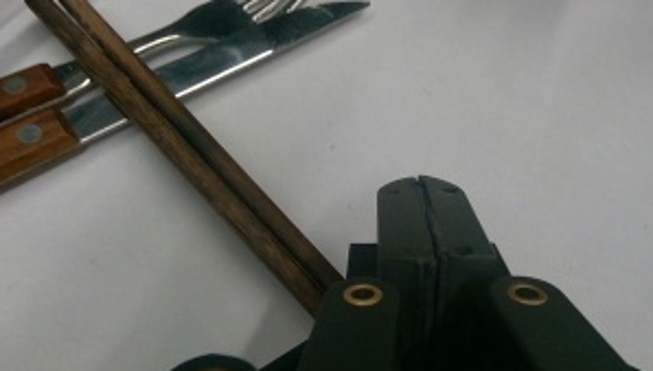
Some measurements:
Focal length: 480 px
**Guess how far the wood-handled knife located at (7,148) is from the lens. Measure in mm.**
Roughly 136mm.

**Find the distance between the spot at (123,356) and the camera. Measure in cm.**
That's 11.9cm.

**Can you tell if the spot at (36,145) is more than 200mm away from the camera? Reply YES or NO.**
NO

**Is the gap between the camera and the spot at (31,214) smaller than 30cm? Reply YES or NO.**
YES

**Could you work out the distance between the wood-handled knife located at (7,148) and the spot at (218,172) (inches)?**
That's roughly 2.2in.

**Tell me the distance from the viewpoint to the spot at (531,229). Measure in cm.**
Its depth is about 13.9cm.

